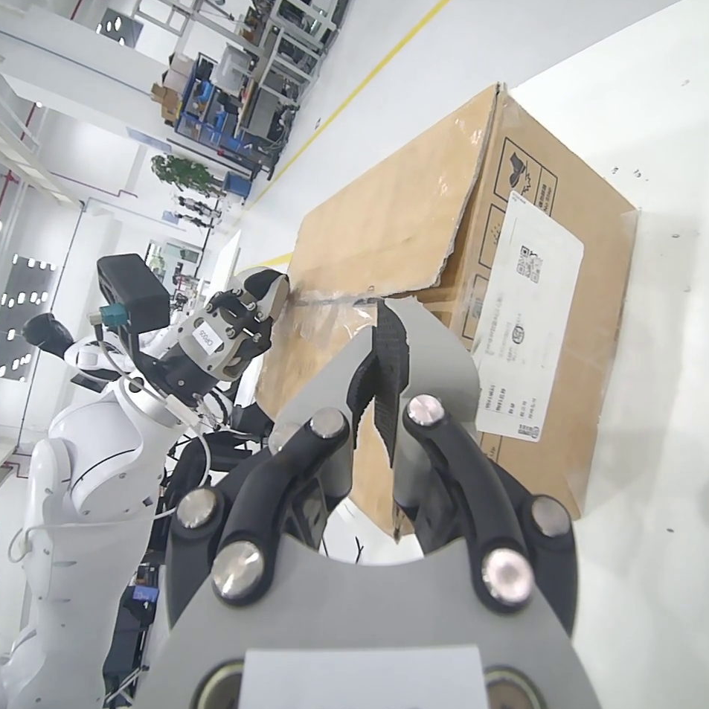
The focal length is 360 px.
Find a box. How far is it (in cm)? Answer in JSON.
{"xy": [419, 226], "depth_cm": 19.9}
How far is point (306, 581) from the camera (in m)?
0.06
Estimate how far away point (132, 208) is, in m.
6.25
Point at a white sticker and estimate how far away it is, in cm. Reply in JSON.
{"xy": [204, 335], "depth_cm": 34.3}
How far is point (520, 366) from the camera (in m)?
0.20
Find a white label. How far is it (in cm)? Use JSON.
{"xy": [521, 329], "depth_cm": 19.5}
